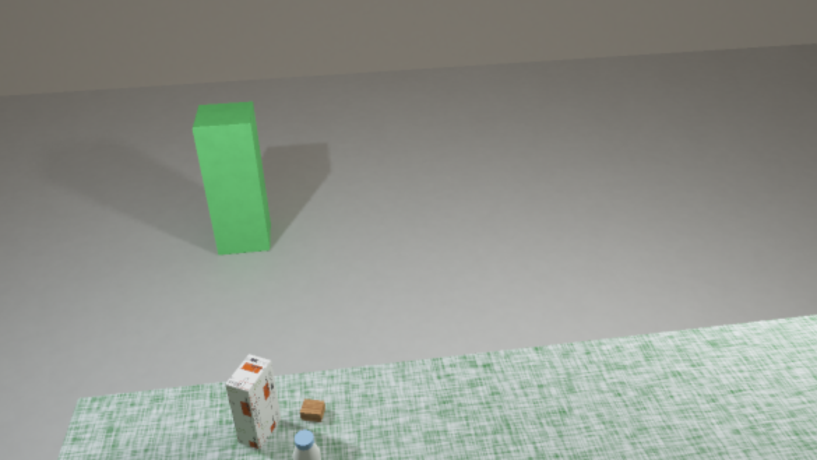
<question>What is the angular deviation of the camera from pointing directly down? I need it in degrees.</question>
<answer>56</answer>
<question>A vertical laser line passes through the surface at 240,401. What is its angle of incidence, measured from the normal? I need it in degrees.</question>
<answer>90</answer>
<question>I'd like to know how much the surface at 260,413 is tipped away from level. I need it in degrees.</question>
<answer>89</answer>
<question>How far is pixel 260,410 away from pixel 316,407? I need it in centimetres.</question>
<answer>12.2</answer>
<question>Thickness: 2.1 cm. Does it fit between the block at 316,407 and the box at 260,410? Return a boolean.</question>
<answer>true</answer>
